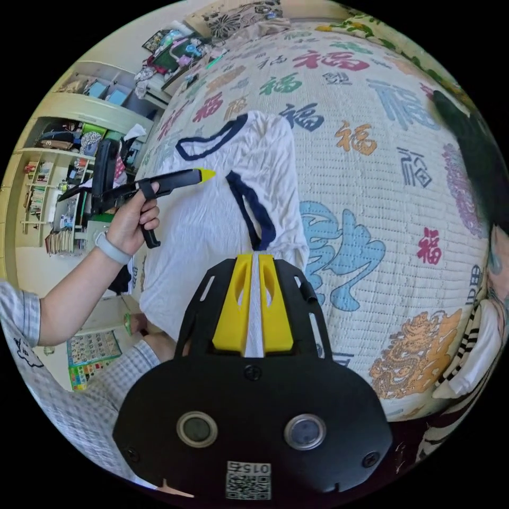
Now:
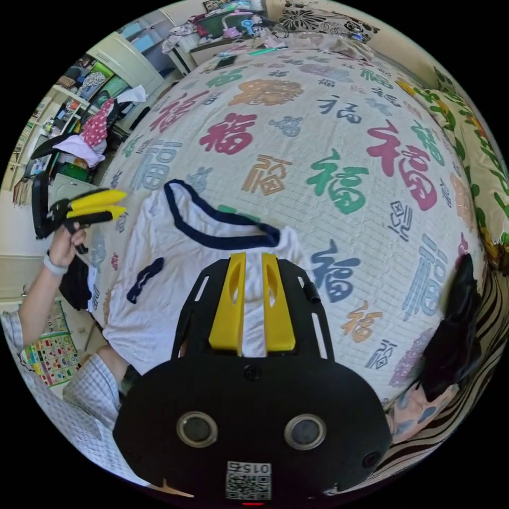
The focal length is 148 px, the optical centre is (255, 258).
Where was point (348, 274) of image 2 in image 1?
[312, 113]
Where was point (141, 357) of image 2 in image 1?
[169, 305]
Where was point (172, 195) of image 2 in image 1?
[182, 152]
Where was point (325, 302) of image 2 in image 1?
[305, 133]
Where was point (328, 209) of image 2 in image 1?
[278, 96]
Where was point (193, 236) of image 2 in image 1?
[199, 158]
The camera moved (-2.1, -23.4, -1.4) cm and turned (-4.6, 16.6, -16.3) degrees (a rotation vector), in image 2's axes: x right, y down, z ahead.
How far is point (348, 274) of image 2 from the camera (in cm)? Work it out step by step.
Match in image 1: (312, 113)
Lens distortion: too large to triangulate
Estimated depth: about 17.9 cm
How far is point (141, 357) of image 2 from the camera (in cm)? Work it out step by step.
Match in image 1: (169, 305)
Lens distortion: too large to triangulate
Estimated depth: about 26.0 cm
